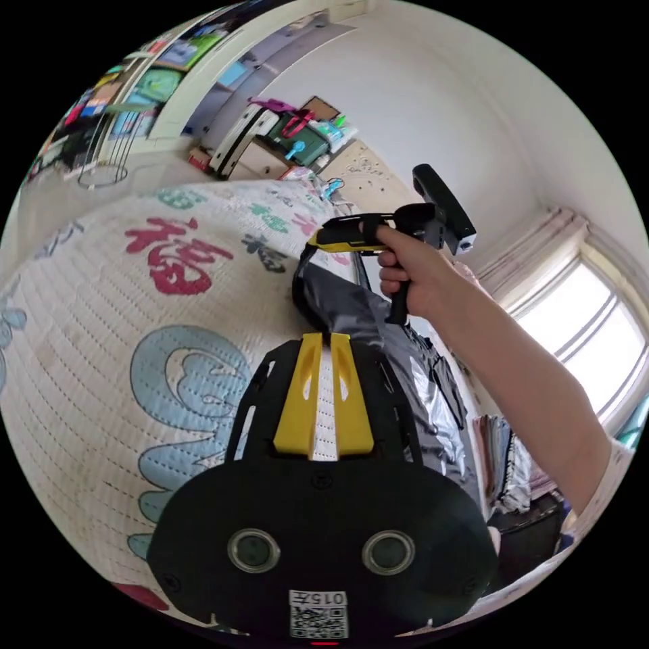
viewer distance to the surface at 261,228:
45.0cm
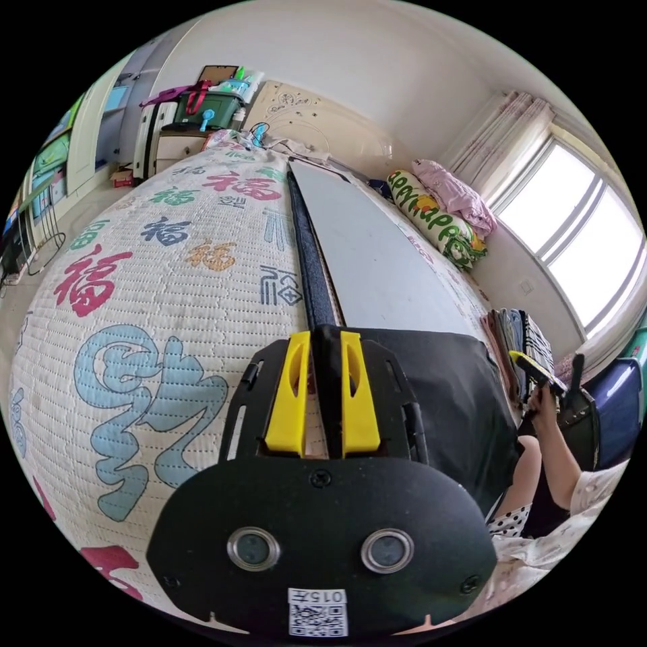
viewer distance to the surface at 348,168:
210.6cm
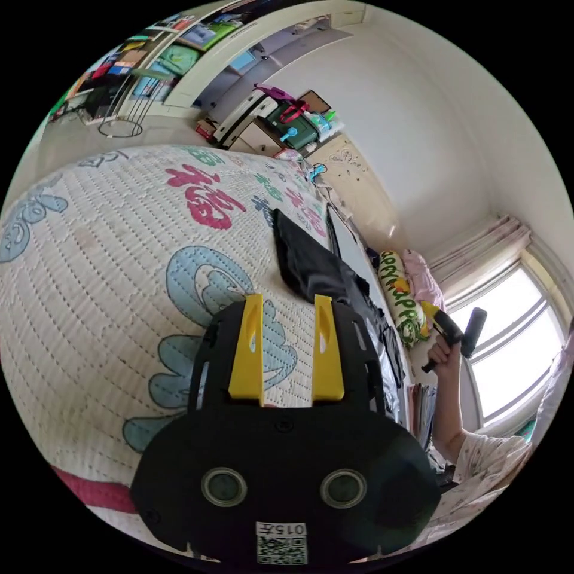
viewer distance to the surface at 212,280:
21.6cm
